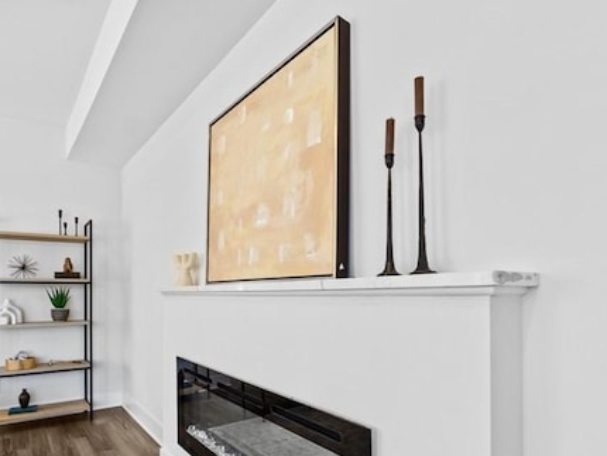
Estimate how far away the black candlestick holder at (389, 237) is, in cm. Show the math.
Edge pixels: (388, 154), (388, 276)
Real span ≈ 36.6 cm
Span in pixels = 276 - 154 = 122 px
Focal length ≈ 420 px
Distance from the camera = focal length × real span / span in pixels = 420 × 36.6 / 122 = 126.0 cm
